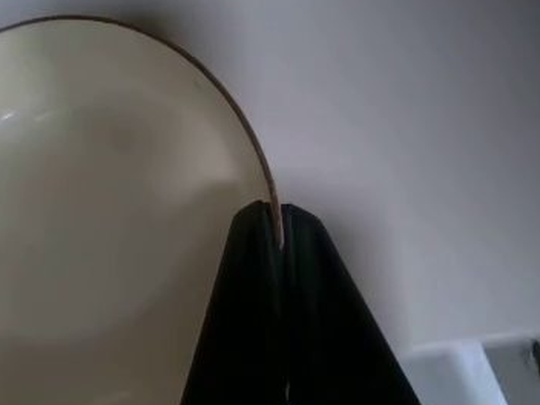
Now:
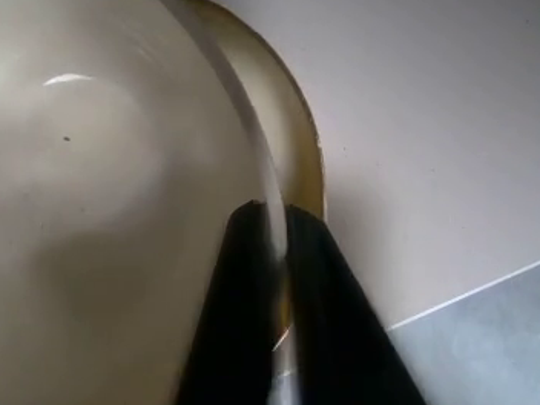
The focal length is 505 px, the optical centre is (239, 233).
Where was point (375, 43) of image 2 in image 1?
[383, 72]
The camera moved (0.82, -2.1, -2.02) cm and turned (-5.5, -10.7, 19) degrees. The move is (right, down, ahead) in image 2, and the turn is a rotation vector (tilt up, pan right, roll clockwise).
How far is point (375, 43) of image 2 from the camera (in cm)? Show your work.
Same point in image 1: (383, 72)
Lens distortion: small
Without the rotation = (383, 72) rotated by (5.5, 10.7, -19) degrees = (421, -55)
Shift in y = -55 - 43 = -98 px
Pixels from centre = -55 - 233 = -288 px
Depth = (focal length × move down - pixels from centre × move ahead) / shift = (505 × (-2.1) - (-288) × (-2.02)) / (-98) = (-1060.5 - 581.76) / (-98) = -1642.26 / (-98) = 16.8 cm
